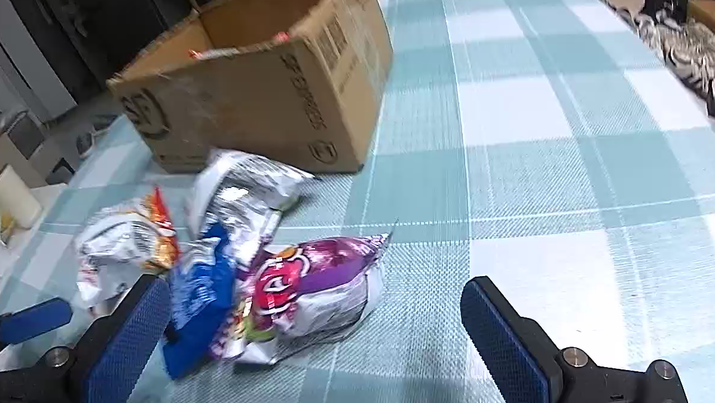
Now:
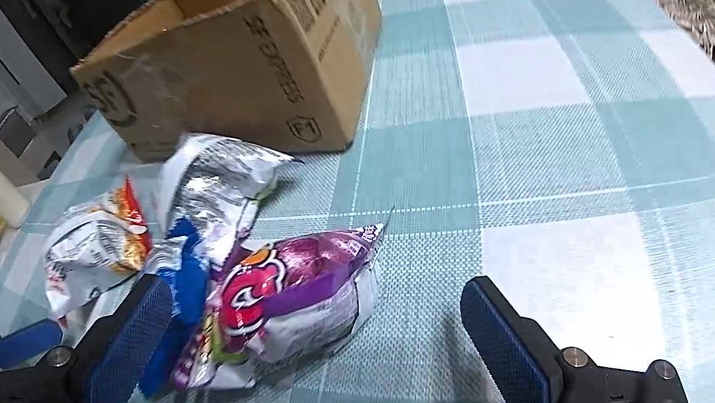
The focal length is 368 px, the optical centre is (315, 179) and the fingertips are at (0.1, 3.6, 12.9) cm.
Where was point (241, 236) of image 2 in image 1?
[264, 241]
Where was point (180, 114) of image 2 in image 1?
[210, 132]
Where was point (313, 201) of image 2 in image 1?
[328, 214]
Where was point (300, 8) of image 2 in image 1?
[326, 49]
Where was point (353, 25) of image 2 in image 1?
[368, 62]
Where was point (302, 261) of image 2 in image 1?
[323, 258]
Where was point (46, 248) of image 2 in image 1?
[80, 244]
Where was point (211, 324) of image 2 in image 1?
[244, 307]
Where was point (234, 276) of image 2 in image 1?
[266, 267]
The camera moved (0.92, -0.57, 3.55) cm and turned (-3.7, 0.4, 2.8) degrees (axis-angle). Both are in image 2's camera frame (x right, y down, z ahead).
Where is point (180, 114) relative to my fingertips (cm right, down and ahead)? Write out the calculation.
In image 1: (210, 132)
Lens distortion: too large to triangulate
Depth by eye ≈ 25.0 cm
Right of the camera ≈ -9.7 cm
Down from the camera ≈ -4.6 cm
From the fingertips = (right, down, depth) − fingertips = (-9.7, -4.6, 25.0) − (0.1, 3.6, 12.9) = (-9.8, -8.2, 12.1) cm
Would the fingertips close on that exact spot? no
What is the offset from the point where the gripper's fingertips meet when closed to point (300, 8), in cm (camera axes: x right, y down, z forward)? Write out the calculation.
In image 1: (326, 49)
Lens distortion: too large to triangulate
Depth by eye ≈ 17.6 cm
Right of the camera ≈ -0.8 cm
Down from the camera ≈ -8.8 cm
From the fingertips = (right, down, depth) − fingertips = (-0.8, -8.8, 17.6) − (0.1, 3.6, 12.9) = (-0.9, -12.4, 4.7) cm
Would the fingertips close on that exact spot? no
